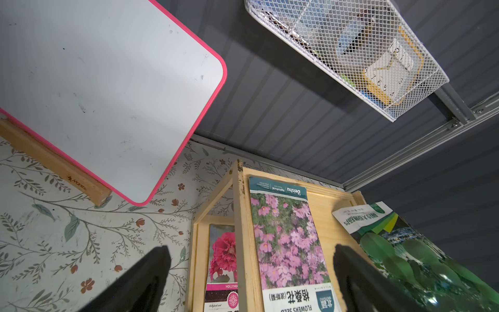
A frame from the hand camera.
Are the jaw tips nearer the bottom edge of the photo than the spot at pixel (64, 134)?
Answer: Yes.
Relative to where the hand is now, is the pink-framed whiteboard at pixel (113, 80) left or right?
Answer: Left.
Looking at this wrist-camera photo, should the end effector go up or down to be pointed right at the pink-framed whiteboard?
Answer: Up.
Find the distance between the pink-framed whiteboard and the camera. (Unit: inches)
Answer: 10.5 inches.
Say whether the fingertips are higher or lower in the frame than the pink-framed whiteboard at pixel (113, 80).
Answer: Lower.
